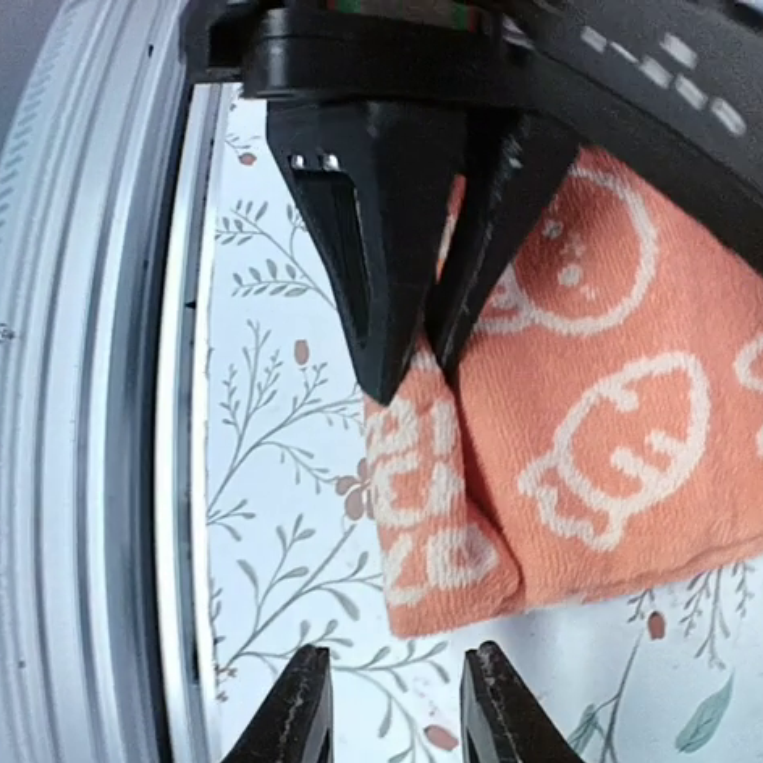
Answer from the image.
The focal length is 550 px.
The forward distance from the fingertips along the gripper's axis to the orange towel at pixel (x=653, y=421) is 5 centimeters.
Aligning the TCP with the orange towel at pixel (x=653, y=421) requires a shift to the right.
